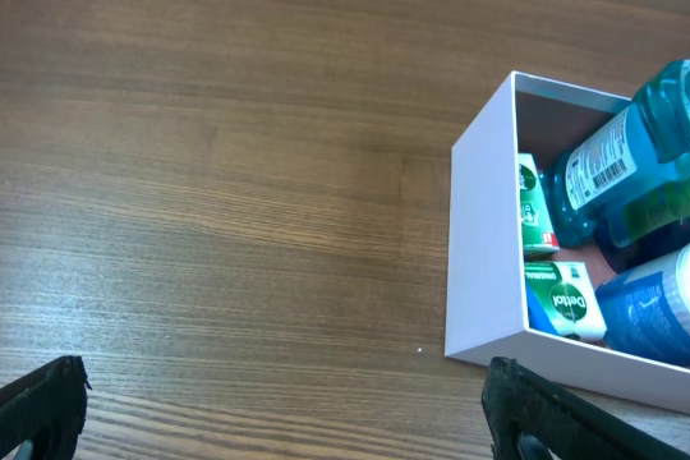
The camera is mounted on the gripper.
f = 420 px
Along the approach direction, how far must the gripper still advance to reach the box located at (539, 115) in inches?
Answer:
Around 10.0 inches to go.
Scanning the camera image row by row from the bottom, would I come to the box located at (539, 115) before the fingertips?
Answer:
No.
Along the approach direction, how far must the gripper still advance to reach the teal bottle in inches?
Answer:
Around 7.3 inches to go.
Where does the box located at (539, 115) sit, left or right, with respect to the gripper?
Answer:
right
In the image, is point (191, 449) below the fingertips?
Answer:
Yes.
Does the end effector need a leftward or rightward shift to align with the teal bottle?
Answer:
It's right for the teal bottle.
